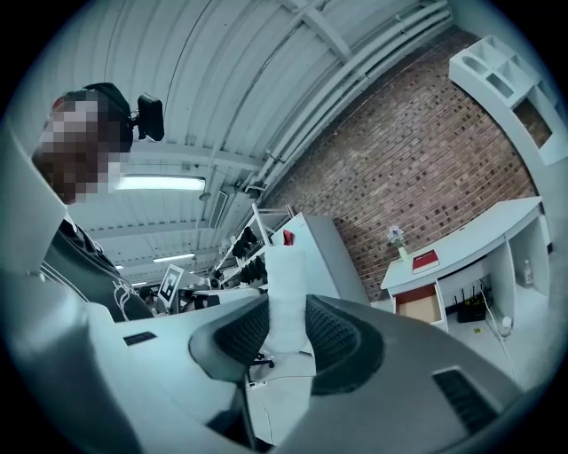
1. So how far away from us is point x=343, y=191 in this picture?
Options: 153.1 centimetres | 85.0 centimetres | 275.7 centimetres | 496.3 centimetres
153.1 centimetres
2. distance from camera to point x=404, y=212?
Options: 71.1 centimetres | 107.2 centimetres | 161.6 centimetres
107.2 centimetres
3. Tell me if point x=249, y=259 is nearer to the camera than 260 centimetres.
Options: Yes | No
Yes
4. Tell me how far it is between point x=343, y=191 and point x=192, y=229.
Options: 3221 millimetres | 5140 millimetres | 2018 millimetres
3221 millimetres
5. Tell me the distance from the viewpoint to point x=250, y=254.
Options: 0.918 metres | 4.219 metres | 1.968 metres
1.968 metres
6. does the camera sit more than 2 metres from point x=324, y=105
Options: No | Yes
No
